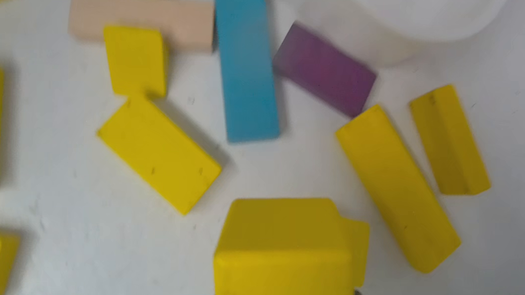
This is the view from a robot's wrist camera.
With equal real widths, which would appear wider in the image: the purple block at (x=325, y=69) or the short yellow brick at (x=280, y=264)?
the short yellow brick
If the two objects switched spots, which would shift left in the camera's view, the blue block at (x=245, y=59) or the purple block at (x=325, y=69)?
the purple block
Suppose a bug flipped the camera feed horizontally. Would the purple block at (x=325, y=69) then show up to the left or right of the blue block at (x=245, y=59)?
left
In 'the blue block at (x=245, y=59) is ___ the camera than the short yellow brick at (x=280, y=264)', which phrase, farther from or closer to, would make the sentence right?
farther from
